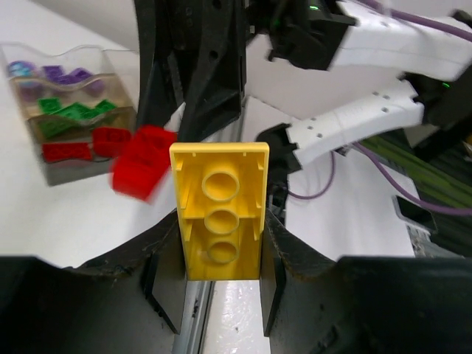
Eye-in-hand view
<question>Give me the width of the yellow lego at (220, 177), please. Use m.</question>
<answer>About 0.033 metres.</answer>
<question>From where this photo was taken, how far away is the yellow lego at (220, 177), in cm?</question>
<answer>About 11.2 centimetres.</answer>
